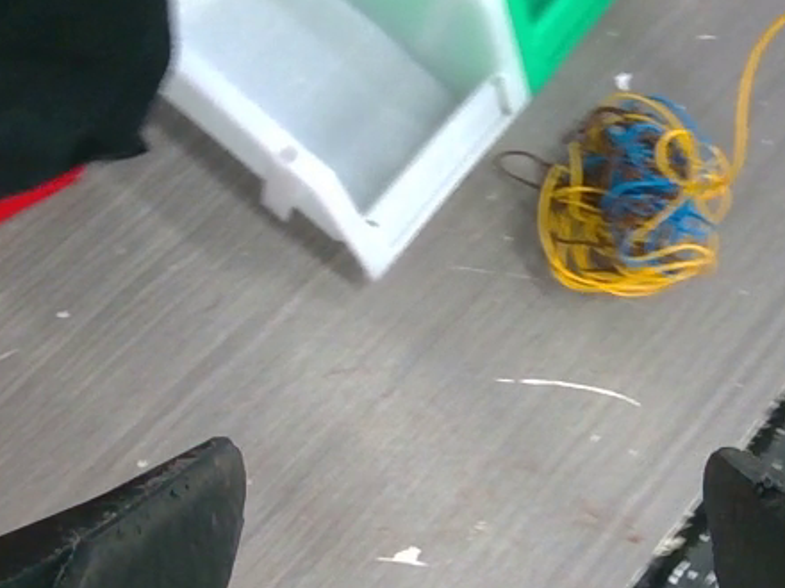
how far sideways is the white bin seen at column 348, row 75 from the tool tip 6.3 cm left.
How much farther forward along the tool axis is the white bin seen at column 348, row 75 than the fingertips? Approx. 26.8 cm.
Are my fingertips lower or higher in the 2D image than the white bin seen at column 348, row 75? Lower.
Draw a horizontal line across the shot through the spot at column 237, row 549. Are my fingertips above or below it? Above.
